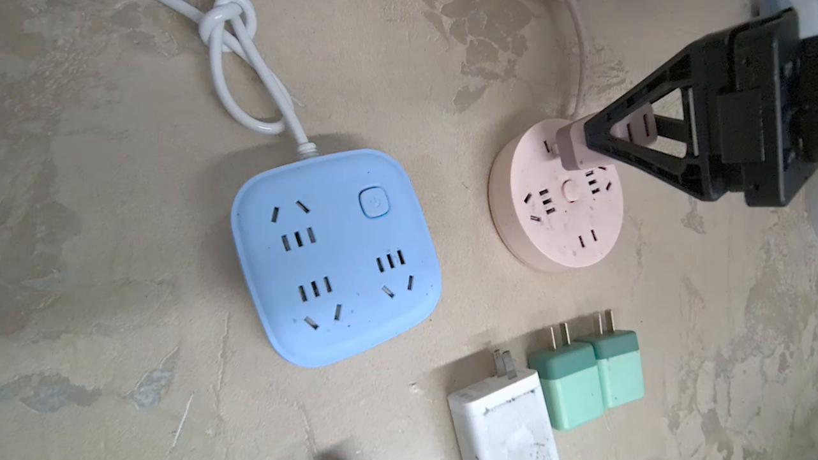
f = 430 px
Operator: Which way across the photo must the round pink power strip at column 558, row 210 be dragged so that it reaches the blue square power strip at column 337, row 253? Answer right or left.
Robot: left
Operator: Does the width of the blue square power strip at column 337, row 253 fall short of 23 cm? (yes/no)
Robot: yes
Operator: which direction does the teal plug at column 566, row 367 need to be dragged to reach the blue square power strip at column 337, row 253, right or left?
Robot: left
Operator: Toward the round pink power strip at column 558, row 210 in the image: is the teal plug moved up or down?
Robot: up
Operator: Should the blue square power strip at column 337, row 253 go down or up in the frame in order to reach the teal plug?
Robot: down
